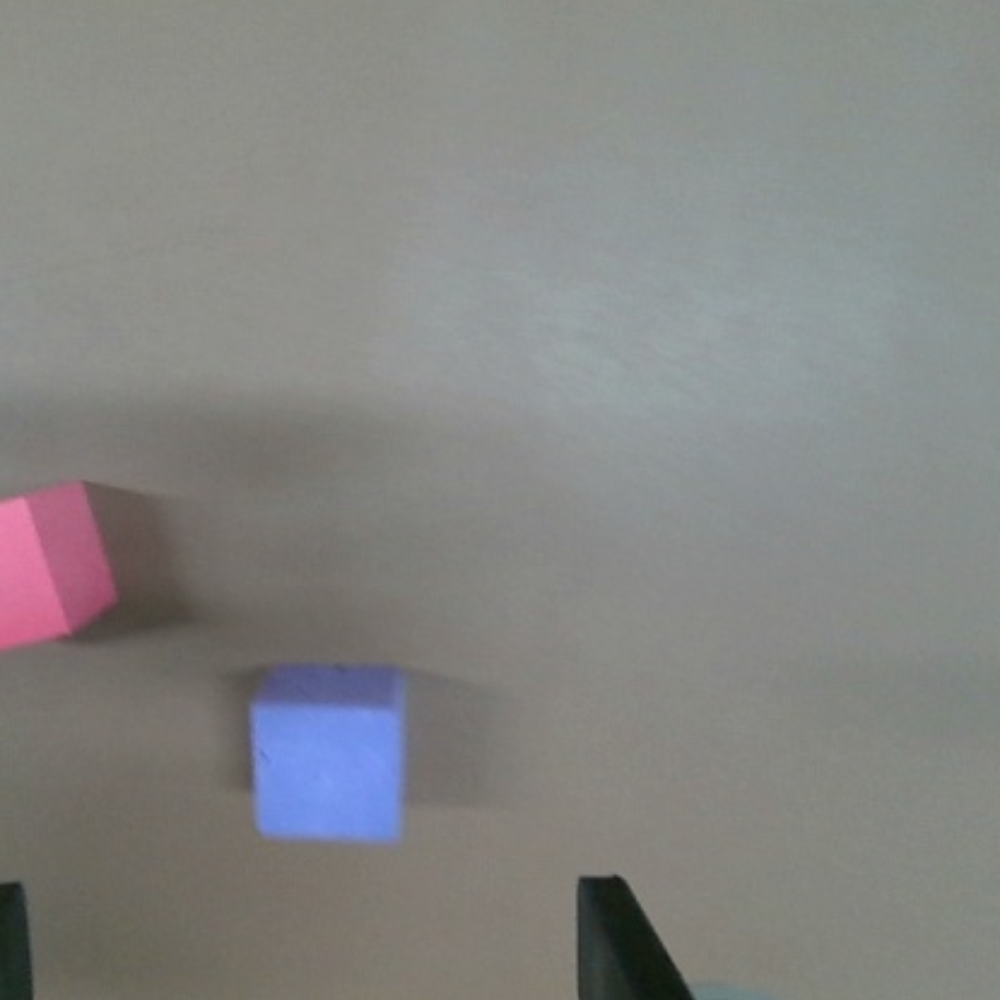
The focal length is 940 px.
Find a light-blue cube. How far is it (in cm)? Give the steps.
Location: (326, 726)
Edges: (328, 666), (328, 839)
Span in pixels = 839 - 666 = 173 px
Real span ≈ 7.6 cm
Depth = focal length · real span / span in pixels = 940 · 7.6 / 173 = 41.3 cm
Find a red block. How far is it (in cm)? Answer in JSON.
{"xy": [10, 572], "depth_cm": 37.5}
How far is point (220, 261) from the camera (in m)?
0.406
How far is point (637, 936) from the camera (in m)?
0.127
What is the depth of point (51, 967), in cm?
47.8
